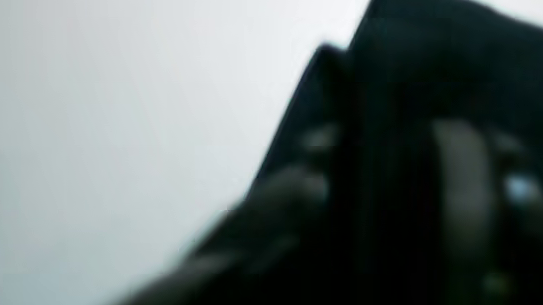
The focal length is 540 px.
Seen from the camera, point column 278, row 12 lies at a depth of 0.154 meters.
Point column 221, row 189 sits 0.141 meters from the camera.
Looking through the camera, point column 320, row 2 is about 0.154 meters away.
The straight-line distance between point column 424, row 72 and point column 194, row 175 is 0.065 meters.
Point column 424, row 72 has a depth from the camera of 0.143 meters.
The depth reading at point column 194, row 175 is 0.143 meters.
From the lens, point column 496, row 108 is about 0.142 meters away.
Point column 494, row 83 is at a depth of 0.144 meters.
